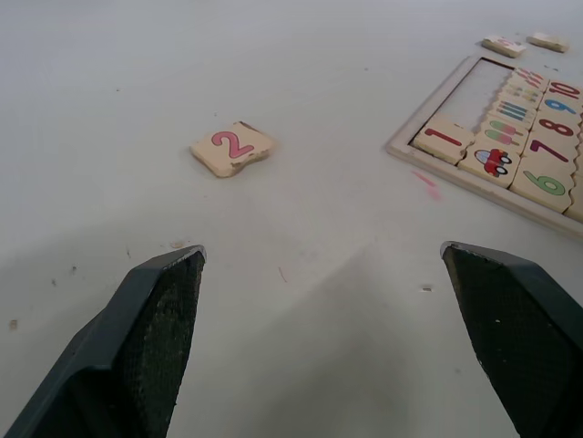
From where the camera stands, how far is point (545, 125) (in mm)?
234

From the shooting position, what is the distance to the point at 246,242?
5.60 inches

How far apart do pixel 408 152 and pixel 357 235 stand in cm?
7.2

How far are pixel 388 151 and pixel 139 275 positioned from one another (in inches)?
6.28

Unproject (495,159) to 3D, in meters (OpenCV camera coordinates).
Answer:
(0.113, -0.033, 0.197)

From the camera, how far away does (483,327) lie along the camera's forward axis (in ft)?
0.273

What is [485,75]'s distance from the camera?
0.289 m

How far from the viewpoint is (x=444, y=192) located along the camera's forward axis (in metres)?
0.181

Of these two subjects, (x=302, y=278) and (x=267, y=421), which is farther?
(x=302, y=278)

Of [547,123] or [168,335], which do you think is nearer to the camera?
[168,335]

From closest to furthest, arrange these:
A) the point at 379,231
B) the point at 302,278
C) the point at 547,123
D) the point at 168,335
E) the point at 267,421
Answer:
1. the point at 168,335
2. the point at 267,421
3. the point at 302,278
4. the point at 379,231
5. the point at 547,123

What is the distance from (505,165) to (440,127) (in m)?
0.042

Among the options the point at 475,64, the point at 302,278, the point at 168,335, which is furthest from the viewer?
the point at 475,64

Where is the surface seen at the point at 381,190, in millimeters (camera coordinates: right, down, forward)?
(44, -14, 175)

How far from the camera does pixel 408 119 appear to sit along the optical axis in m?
0.226

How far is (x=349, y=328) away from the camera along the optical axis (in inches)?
4.80

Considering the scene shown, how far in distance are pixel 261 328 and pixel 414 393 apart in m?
0.052

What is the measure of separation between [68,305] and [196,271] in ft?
0.178

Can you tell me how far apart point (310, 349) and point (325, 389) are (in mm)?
13

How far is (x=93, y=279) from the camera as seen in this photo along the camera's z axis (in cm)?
12.3

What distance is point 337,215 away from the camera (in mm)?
159

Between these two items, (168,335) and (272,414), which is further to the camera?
(272,414)

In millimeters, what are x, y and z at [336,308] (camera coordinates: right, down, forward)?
(16, 32, 127)
